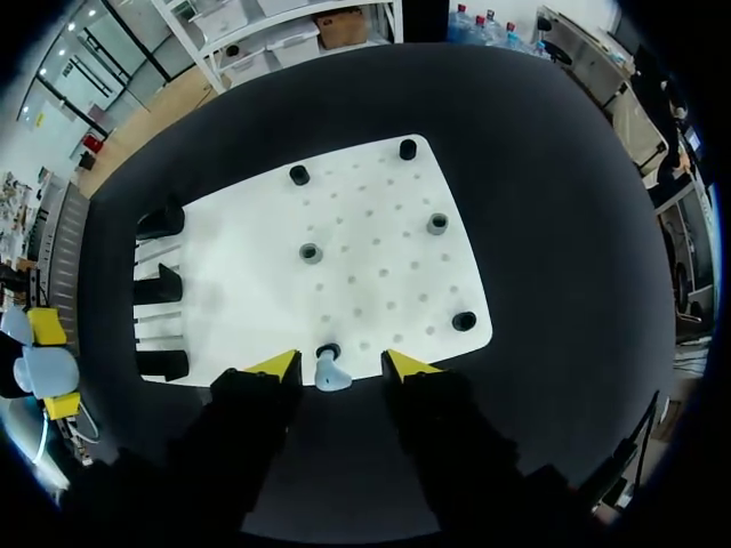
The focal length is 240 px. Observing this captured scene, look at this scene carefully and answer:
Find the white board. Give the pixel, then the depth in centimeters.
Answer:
[366,252], 14.9 centimeters

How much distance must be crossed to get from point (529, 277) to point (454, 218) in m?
0.07

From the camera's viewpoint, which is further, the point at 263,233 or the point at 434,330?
the point at 263,233

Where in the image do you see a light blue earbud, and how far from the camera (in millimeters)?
[329,372], 107 millimeters

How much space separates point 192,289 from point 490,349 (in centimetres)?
21.9

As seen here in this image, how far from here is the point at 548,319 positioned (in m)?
0.13

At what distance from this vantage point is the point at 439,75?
0.622 ft

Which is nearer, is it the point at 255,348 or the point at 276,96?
the point at 255,348

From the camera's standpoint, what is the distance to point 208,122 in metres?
0.22

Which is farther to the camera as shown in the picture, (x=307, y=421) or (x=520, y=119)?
(x=520, y=119)

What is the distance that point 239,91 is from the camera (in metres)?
0.22

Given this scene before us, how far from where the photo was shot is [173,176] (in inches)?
8.01

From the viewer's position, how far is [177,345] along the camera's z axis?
152mm

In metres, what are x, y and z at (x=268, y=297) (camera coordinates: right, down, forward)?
(-0.053, 0.020, 0.151)

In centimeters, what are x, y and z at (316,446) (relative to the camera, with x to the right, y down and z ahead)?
(-2.3, 12.3, 13.0)

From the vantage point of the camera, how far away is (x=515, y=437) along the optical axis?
111 mm

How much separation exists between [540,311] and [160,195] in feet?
1.22

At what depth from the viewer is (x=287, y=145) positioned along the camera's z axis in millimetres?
186

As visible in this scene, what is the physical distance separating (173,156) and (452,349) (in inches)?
13.52
